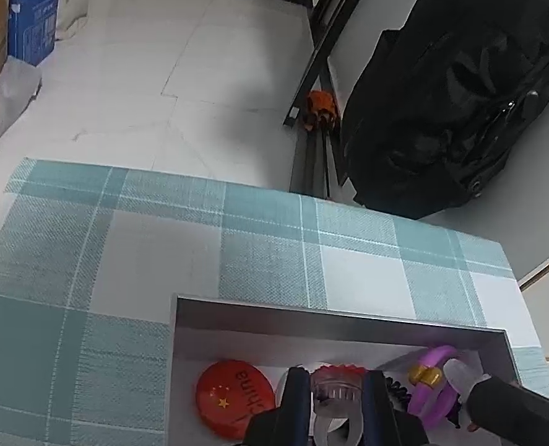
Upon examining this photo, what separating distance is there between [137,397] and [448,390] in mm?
174

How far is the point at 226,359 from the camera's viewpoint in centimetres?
18.6

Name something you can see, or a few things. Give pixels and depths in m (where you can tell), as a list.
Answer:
- black backpack [471, 72]: 0.360 m
- clear ring [335, 425]
- shallow grey tray [335, 323]: 0.165 m
- red China badge [231, 397]: 0.173 m
- teal checked tablecloth [87, 332]: 0.179 m

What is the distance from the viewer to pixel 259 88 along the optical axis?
4.094 feet

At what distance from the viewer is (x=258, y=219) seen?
0.270 metres

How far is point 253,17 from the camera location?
67.73 inches

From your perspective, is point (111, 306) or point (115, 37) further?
point (115, 37)

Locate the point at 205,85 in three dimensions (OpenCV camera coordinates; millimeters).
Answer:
(-231, -445, 1166)

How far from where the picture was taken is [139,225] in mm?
235

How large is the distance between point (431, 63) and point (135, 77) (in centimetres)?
96.7

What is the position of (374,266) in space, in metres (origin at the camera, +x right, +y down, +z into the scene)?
(0.074, 0.032, 0.275)

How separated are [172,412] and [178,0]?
194.5 centimetres

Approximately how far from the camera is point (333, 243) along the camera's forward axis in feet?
0.910

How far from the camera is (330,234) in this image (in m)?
0.283

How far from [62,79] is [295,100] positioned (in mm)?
726

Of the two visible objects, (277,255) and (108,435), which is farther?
(277,255)

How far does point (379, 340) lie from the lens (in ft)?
0.591

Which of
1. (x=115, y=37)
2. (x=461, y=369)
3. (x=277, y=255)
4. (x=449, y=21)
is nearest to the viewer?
(x=461, y=369)
